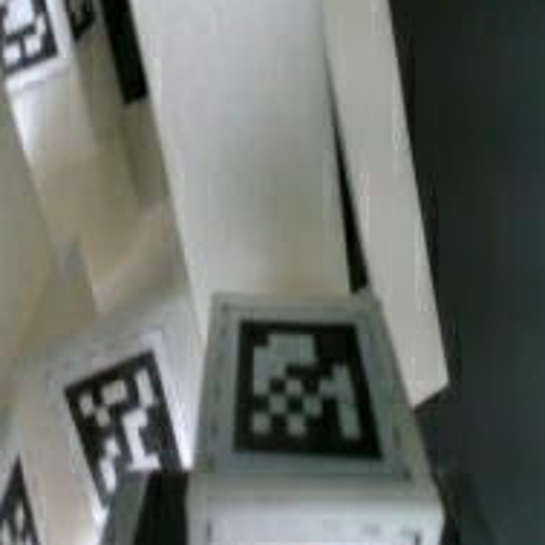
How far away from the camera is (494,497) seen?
23.9 centimetres

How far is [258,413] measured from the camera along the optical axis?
67mm

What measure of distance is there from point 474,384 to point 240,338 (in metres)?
0.18

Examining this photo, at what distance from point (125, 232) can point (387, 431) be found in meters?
0.13

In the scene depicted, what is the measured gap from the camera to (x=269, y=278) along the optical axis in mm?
90

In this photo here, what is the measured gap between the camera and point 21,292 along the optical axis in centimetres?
9.8

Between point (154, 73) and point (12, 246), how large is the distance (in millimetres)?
44

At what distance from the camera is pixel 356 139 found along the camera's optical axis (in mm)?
157

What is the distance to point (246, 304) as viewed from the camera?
8.9 cm

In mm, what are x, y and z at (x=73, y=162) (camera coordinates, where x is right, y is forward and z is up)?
(-69, 157, 21)

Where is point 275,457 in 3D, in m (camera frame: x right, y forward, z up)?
(0.000, 0.063, -0.014)

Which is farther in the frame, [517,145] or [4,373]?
[517,145]

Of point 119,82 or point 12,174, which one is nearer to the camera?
point 12,174

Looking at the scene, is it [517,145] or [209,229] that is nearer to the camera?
[209,229]

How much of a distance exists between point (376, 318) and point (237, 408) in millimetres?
29

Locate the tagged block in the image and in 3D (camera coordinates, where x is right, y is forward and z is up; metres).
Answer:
(292, 419), at (0.003, 0.067, -0.012)

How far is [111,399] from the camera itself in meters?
0.09

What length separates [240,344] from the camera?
76mm
